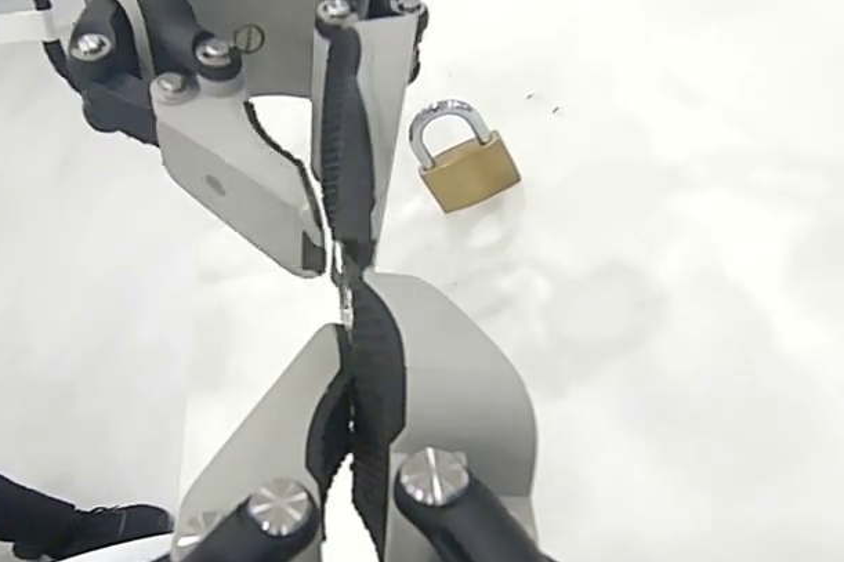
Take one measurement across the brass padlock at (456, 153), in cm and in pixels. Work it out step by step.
True size ~ 4.2 cm
Edges: (420, 171), (497, 133)
Size in pixels = sqrt((497 - 420)**2 + (171 - 133)**2) = 86 px
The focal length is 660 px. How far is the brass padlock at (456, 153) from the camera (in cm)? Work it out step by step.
Distance = focal length * true size / size in pixels = 660 * 4.2 / 86 = 32.2 cm
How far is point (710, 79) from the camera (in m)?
0.320
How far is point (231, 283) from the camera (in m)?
0.429
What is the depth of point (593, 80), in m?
0.361
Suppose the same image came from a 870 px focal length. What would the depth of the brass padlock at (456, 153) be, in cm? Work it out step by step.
Distance = focal length * true size / size in pixels = 870 * 4.2 / 86 = 42.5 cm
